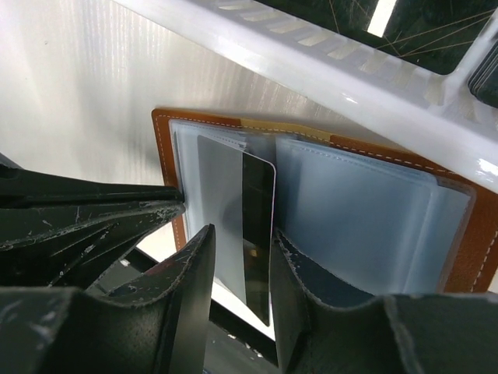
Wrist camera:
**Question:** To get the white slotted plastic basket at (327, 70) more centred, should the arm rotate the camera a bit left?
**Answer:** No.

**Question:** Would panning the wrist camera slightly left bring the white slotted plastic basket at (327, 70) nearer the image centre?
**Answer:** No.

